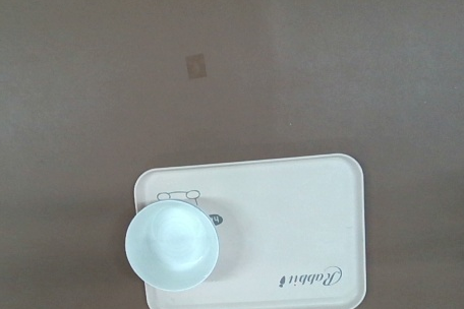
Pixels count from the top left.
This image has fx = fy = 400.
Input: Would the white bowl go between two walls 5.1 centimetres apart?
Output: Nope
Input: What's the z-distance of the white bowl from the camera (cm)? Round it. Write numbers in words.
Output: Fifty-four centimetres
